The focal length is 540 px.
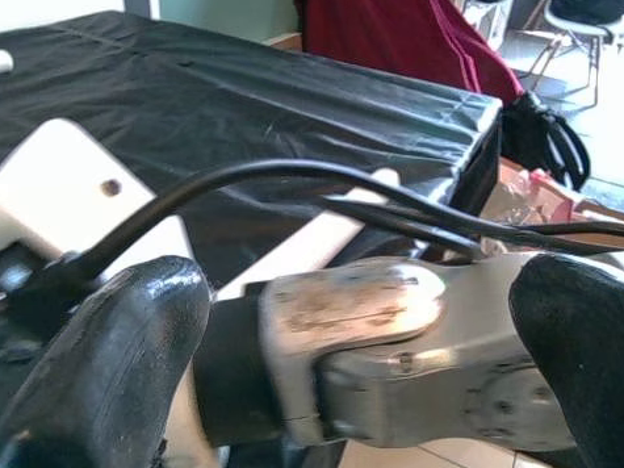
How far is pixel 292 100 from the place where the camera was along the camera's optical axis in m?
0.700

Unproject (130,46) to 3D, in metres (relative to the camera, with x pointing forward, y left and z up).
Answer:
(0.829, 0.284, 0.293)

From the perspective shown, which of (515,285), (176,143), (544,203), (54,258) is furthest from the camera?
(544,203)

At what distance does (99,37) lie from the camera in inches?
33.20

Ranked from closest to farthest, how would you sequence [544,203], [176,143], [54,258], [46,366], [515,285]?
[46,366] < [515,285] < [54,258] < [176,143] < [544,203]

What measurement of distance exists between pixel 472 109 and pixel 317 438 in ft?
1.991

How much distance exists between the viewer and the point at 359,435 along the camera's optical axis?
0.177 metres

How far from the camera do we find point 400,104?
71.2 centimetres

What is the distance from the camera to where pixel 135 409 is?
7.3cm

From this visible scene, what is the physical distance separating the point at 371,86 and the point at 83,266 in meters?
0.670

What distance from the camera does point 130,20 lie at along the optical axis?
910 mm

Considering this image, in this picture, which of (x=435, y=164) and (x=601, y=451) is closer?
(x=601, y=451)

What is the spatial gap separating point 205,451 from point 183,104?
1.761ft

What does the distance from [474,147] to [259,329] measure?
507mm

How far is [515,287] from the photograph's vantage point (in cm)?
10.3

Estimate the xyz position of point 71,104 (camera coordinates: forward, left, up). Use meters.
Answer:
(0.644, 0.292, 0.157)

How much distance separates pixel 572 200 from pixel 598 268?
3.283ft

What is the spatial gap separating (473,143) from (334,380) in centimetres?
51.0

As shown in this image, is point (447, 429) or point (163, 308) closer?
point (163, 308)

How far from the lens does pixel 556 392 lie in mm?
91

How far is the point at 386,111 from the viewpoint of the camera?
691mm

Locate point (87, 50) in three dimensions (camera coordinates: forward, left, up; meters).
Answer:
(0.797, 0.338, 0.276)
